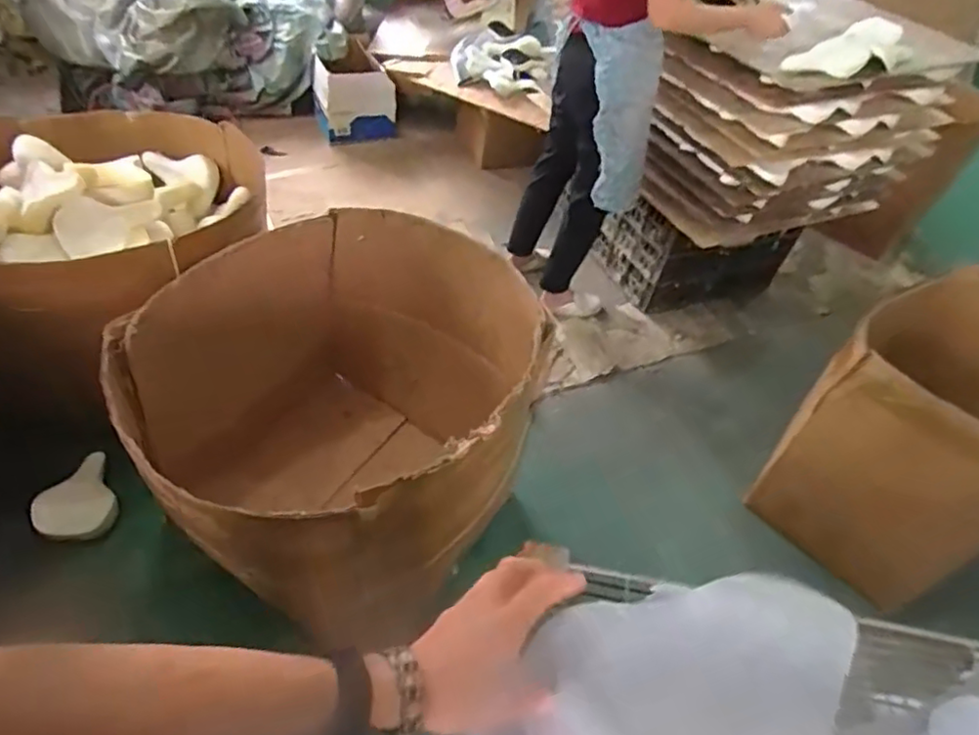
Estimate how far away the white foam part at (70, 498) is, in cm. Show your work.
Endpoints: (29, 509), (119, 508)
True size ≈ 22.5 cm
Size in the image = √((119 − 29)² + (509 − 508)²) = 90 px
Focal length ≈ 630 px
Depth = focal length × true size / size in the image = 630 × 22.5 / 90 = 157.5 cm
